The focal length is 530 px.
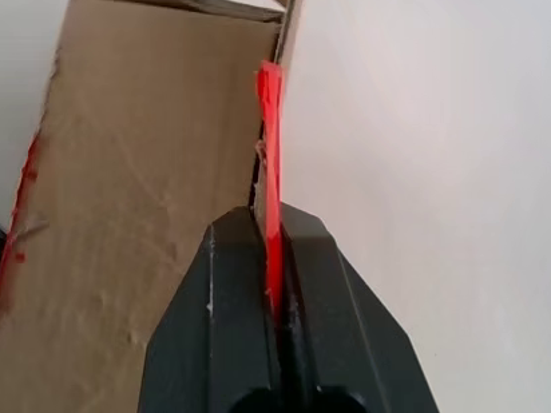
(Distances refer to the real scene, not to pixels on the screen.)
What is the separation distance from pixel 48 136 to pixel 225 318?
92 mm

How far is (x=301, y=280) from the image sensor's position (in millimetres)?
68

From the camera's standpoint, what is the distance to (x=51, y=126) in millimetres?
131

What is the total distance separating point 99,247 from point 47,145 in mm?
33

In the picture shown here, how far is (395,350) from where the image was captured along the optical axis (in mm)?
64

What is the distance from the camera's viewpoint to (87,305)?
0.118 m

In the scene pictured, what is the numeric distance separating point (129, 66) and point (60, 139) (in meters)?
0.026

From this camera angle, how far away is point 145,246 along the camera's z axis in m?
0.117

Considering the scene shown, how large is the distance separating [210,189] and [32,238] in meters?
0.048

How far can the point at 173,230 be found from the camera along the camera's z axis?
0.116m

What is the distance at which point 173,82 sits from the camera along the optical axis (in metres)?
0.123

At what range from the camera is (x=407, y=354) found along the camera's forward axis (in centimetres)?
6.4

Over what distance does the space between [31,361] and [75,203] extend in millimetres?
38

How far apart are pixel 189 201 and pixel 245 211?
3.6 cm

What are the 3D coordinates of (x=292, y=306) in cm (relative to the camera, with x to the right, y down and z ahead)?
(0.2, 1.2, 6.7)

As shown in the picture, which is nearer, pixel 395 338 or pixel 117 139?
pixel 395 338

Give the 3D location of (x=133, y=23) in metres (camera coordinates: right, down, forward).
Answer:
(-0.036, -0.046, 0.128)

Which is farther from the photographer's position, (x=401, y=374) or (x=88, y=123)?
(x=88, y=123)

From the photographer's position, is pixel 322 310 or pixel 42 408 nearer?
pixel 322 310

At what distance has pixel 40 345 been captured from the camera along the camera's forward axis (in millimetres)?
119

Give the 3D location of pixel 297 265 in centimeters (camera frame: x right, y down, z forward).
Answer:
(0.3, 0.8, 7.0)
